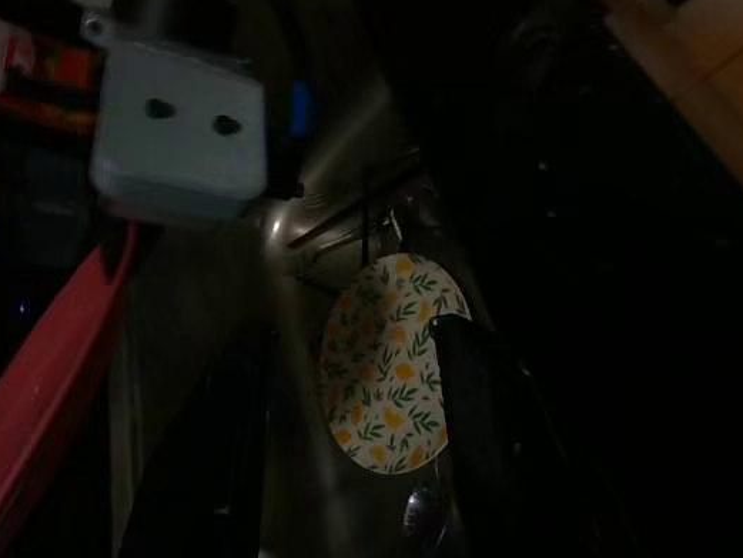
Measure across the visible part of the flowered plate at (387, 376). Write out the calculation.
True size ≈ 18.8 cm
Edges: (370, 468), (410, 254)
Size in pixels = √((410 - 370)² + (468 - 254)²) = 218 px
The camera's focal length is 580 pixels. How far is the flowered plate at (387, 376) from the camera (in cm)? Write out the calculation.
Distance = focal length · true size / size in pixels = 580 · 18.8 / 218 = 50.0 cm
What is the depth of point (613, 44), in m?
0.155
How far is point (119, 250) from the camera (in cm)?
20.3
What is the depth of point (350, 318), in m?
0.552
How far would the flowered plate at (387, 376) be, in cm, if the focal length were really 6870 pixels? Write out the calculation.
Distance = focal length · true size / size in pixels = 6870 · 18.8 / 218 = 592.5 cm
